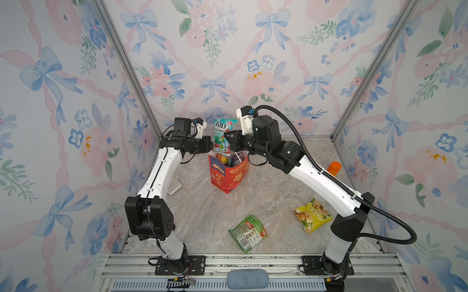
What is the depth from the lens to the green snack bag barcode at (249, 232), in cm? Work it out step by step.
Edges: (241, 222), (257, 243)
Real size ≈ 11.6 cm
Size in pixels = √((257 - 241)² + (243 - 222)²) = 26 px
Focal length ≈ 180 px
Distance from the camera = focal length × real size / size in pixels = 180 × 11.6 / 26 = 80.3 cm
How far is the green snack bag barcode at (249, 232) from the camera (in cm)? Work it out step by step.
Edges: (236, 242), (262, 223)
Real size ≈ 14.6 cm
Size in pixels = √((262 - 236)² + (242 - 223)²) = 32 px
Distance from the camera = focal length × real size / size in pixels = 180 × 14.6 / 32 = 82.1 cm
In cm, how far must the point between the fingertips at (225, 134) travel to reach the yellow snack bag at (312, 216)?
56.7
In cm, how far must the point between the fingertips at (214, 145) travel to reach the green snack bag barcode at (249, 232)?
43.1
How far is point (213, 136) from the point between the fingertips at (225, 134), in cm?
7.8
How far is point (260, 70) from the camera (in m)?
0.925
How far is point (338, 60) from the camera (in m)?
0.889
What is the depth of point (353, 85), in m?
0.988
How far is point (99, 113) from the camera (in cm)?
71.1
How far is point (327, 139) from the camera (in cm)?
123.3
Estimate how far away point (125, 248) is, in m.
0.818
